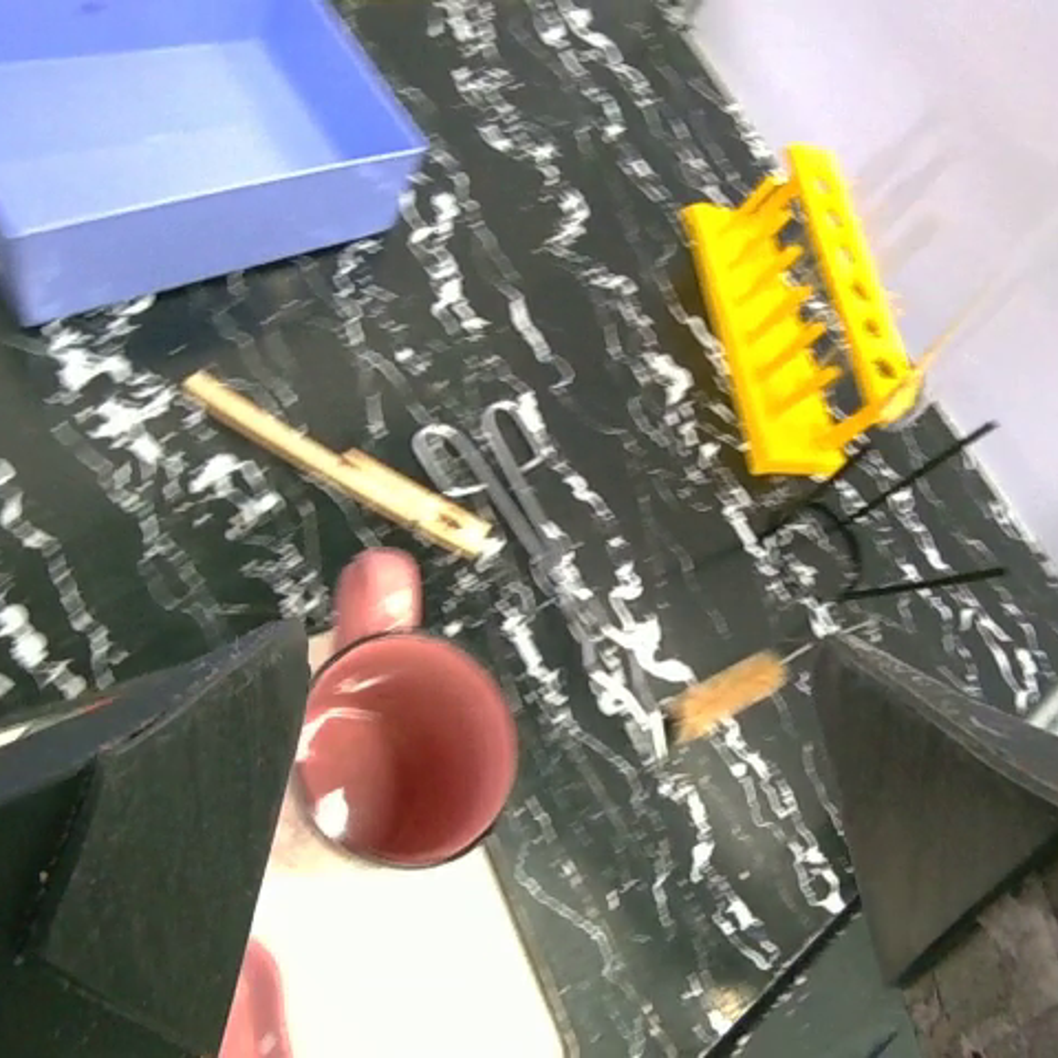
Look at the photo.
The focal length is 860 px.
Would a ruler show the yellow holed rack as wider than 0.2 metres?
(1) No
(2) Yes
1
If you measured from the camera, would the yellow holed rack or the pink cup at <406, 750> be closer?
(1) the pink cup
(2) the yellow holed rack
1
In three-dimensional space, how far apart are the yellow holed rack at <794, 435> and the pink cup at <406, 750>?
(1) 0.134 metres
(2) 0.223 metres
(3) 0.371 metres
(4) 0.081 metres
3
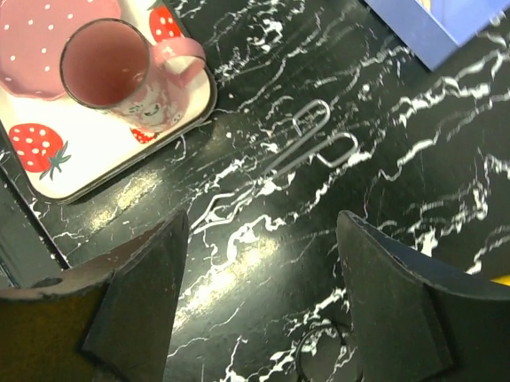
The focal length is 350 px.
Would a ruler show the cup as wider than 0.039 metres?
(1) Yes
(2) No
1
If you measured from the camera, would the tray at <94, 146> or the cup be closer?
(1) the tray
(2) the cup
2
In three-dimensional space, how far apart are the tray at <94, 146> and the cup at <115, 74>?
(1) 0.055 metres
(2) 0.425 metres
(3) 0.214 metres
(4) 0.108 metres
4
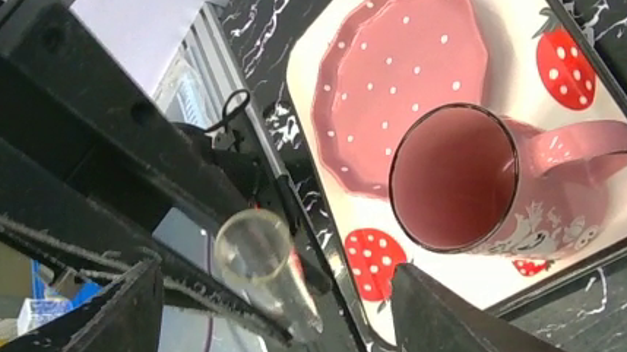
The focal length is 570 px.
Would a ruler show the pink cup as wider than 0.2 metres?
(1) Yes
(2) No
2
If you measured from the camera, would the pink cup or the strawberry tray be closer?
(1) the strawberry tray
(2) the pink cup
2
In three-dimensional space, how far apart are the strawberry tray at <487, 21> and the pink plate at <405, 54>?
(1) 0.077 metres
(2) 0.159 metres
1
